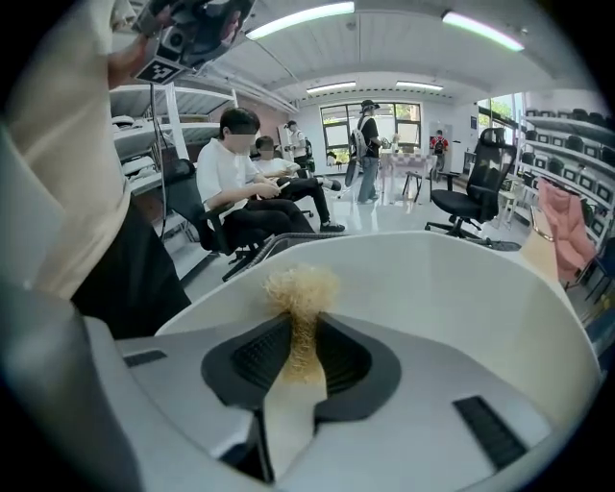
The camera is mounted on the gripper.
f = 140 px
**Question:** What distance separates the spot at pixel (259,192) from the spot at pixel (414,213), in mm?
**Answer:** 2145

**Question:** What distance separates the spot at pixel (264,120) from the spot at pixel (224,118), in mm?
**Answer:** 3733

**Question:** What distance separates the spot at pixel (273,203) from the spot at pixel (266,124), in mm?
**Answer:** 3784

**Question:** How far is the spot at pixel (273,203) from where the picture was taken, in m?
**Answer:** 1.073

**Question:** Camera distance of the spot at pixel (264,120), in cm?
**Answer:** 317.8

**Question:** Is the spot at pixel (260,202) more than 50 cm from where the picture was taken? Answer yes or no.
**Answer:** Yes

